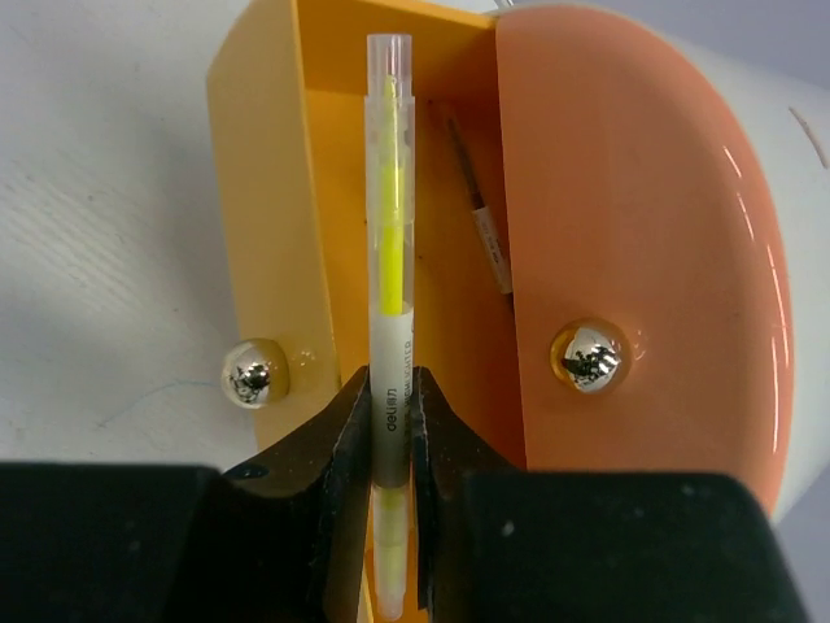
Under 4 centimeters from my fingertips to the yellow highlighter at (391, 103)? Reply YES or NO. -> NO
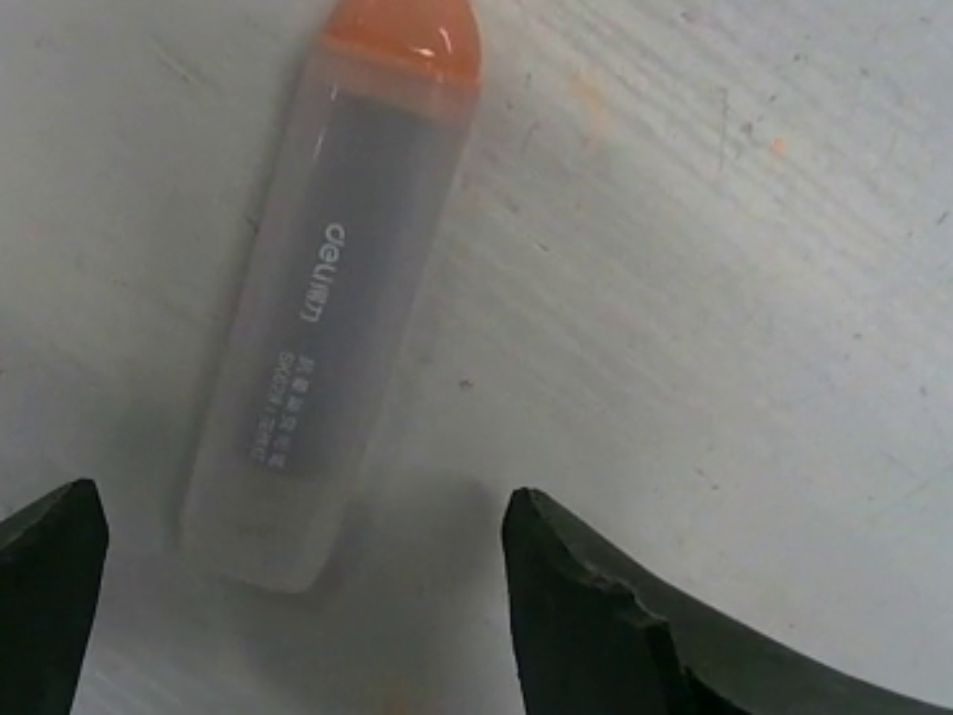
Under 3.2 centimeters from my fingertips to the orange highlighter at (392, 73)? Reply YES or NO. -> NO
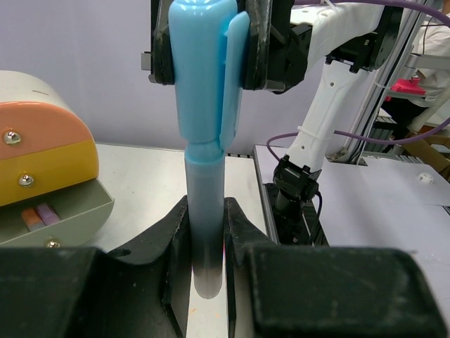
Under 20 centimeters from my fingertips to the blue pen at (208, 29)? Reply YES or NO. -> YES
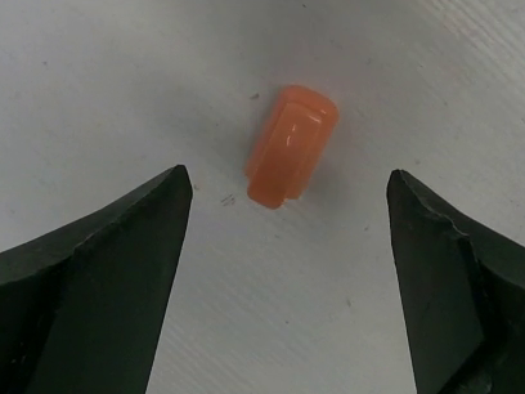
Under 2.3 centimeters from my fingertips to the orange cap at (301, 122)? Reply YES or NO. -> NO
